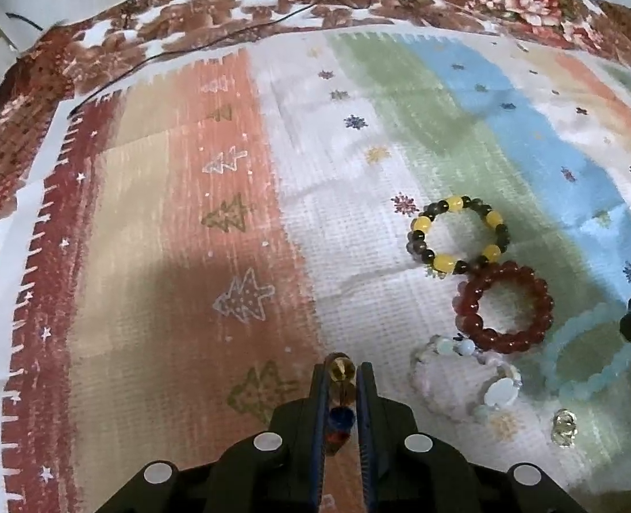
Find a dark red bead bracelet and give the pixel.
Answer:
(506,307)

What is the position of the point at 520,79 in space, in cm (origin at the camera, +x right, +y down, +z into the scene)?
(29.0, -26.8, 40.5)

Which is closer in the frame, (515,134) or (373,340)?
(373,340)

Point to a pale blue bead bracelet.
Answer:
[589, 359]

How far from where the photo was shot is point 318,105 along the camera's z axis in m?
0.349

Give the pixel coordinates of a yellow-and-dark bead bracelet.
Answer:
(460, 236)

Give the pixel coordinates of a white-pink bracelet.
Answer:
(468, 385)

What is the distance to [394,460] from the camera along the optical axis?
6.6cm

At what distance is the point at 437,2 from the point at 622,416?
0.792m

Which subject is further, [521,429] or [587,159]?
[587,159]

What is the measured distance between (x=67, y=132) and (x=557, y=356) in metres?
0.586

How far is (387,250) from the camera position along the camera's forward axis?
242mm

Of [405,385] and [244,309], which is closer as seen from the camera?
[405,385]

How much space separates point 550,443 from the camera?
0.158m

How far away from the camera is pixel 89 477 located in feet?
0.509

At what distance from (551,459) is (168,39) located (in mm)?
739

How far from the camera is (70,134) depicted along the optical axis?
0.371 meters

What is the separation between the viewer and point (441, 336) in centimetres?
20.4

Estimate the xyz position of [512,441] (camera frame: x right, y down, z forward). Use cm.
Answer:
(11.5, 10.6, 16.2)

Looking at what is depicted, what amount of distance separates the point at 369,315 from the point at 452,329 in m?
0.054

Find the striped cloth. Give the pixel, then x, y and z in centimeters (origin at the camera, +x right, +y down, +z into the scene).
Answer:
(198, 187), at (-10.0, -6.0, 28.7)

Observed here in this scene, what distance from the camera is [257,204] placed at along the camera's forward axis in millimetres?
271
